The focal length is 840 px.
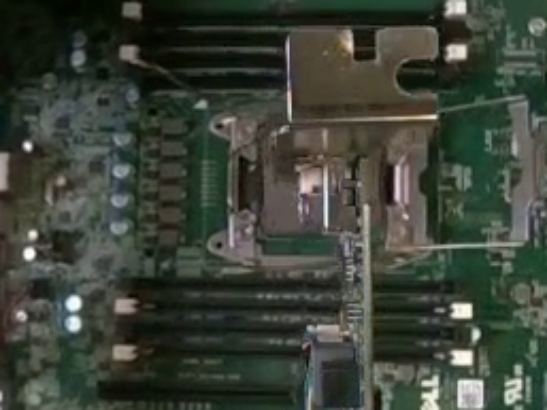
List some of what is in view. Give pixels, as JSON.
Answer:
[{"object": "narrow strip", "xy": [335, 391]}, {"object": "processor socket", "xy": [320, 185]}]

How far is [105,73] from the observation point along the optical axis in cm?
40.2

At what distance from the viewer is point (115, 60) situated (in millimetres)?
401

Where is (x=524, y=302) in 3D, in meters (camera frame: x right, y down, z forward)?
(0.114, 0.045, 0.380)

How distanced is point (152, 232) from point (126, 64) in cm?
8.1

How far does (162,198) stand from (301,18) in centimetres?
10.7

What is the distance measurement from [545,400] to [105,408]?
20.2cm

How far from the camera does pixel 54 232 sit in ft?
1.282

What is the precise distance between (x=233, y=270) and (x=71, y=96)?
4.49 inches

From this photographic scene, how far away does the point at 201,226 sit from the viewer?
39.2 centimetres

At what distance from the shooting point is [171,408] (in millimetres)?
382

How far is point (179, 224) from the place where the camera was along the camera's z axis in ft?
1.276

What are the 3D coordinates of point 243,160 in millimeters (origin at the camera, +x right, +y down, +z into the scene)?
(-14, -20, 393)

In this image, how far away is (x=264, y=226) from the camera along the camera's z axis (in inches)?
15.29

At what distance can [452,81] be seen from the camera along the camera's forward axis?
1.285 feet
